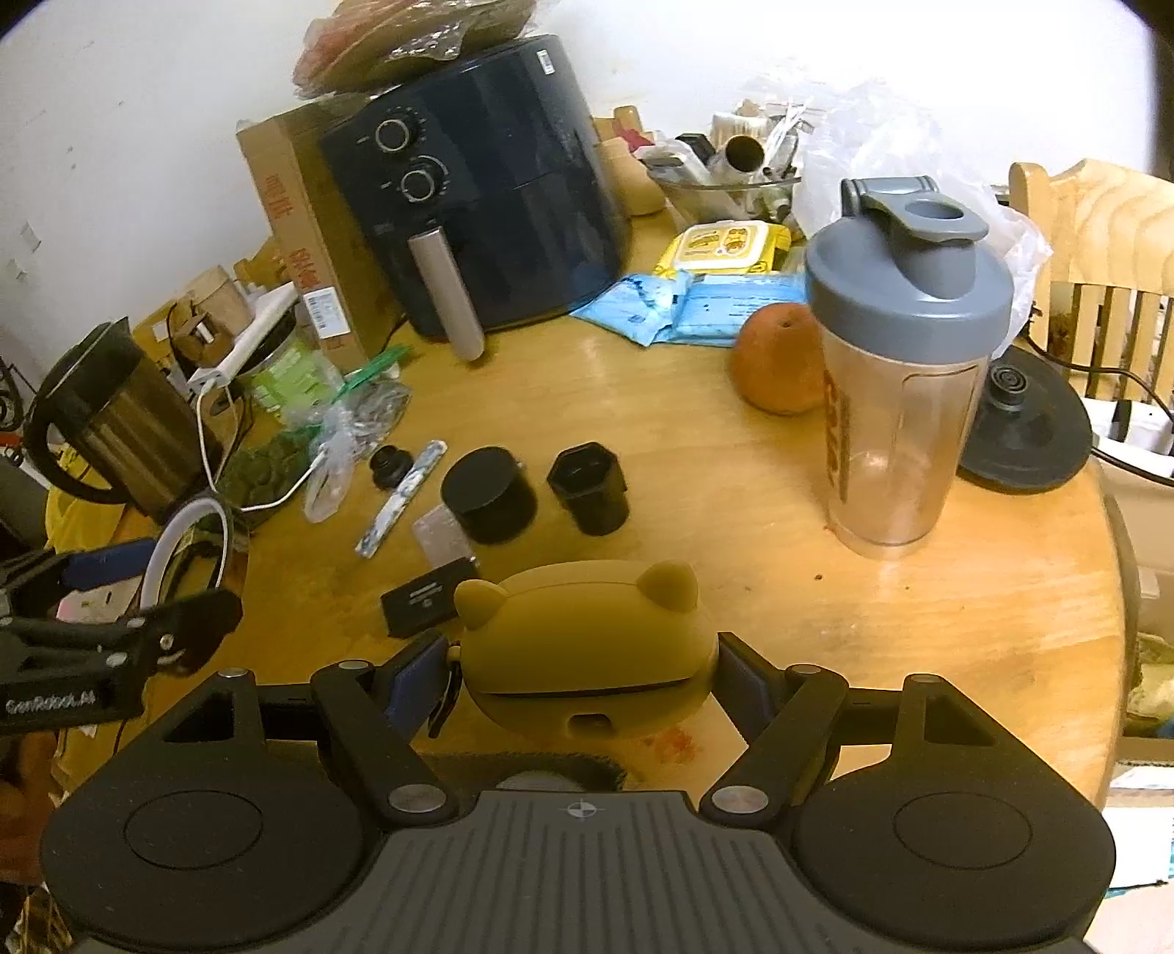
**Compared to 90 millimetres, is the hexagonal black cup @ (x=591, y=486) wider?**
No.

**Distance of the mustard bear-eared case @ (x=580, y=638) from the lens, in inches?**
About 4.4 inches.

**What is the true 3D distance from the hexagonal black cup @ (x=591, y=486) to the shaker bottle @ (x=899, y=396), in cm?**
About 19.9 centimetres.

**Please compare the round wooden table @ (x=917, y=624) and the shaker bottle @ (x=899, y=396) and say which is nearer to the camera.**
The shaker bottle.

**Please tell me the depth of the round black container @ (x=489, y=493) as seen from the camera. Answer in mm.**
About 358 millimetres.

